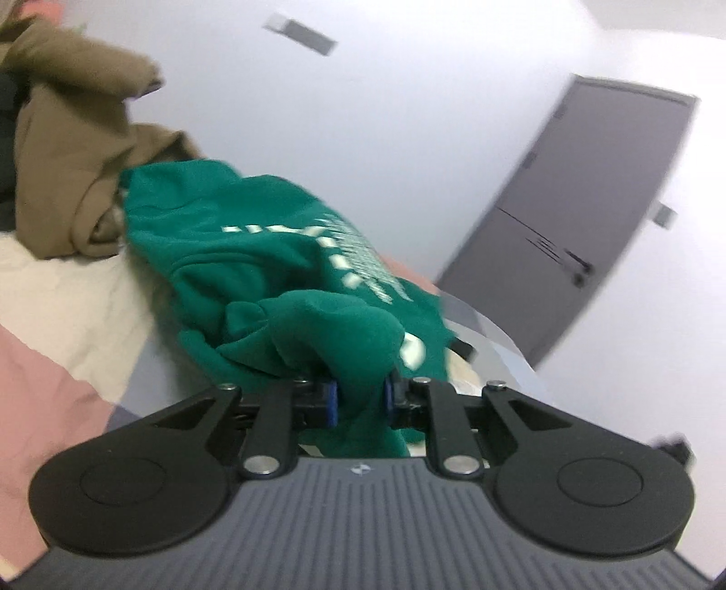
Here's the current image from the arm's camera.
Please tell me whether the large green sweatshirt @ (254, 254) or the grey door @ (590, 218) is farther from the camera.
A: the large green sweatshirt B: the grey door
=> B
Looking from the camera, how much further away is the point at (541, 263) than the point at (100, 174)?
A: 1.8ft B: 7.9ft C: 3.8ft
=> C
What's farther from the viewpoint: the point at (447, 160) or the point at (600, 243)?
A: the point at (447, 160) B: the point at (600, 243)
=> A
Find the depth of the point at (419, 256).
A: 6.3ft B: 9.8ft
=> A
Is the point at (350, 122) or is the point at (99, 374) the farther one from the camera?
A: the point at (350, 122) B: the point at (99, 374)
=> A
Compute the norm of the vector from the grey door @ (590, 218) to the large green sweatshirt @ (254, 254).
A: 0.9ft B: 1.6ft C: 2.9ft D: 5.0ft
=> D
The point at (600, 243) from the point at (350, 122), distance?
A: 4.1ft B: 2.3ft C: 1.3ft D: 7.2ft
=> A
